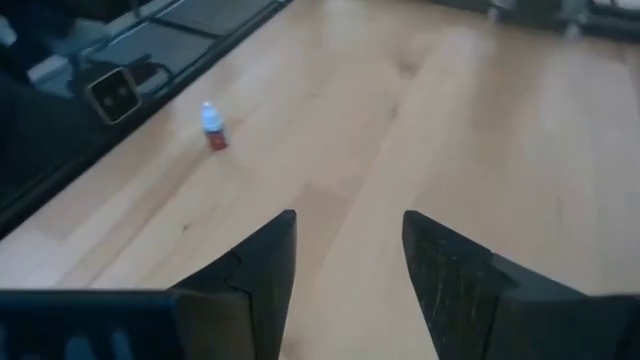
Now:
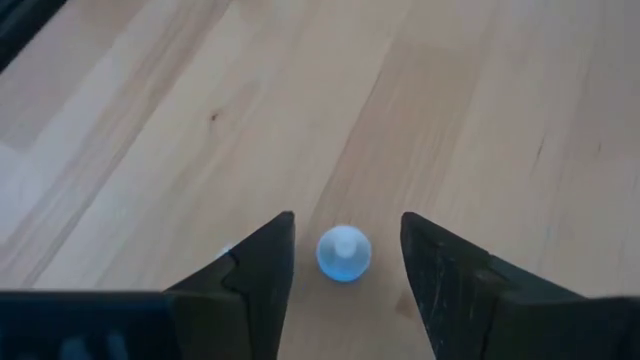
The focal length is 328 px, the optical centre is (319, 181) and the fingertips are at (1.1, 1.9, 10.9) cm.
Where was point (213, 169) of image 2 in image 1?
[180, 260]
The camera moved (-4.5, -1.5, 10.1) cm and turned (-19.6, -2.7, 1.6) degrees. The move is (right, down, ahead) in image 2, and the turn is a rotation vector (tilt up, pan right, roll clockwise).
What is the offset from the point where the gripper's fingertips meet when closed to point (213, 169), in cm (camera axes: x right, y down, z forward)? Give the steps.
In image 1: (180, 260)
Lens distortion: small, but there's too little parallax to triangulate reliably
Depth by eye ~ 14.7 cm
Right of the camera = (x - centre x) * depth / focal length = (213 - 319) * 14.7 / 328 = -4.8 cm
Down from the camera = (y - centre y) * depth / focal length = (169 - 181) * 14.7 / 328 = -0.5 cm
Offset = (right, down, depth) - fingertips = (-4.8, -0.5, 14.7) - (1.1, 1.9, 10.9) = (-5.9, -2.4, 3.8) cm
Is that point where the fingertips would close? no
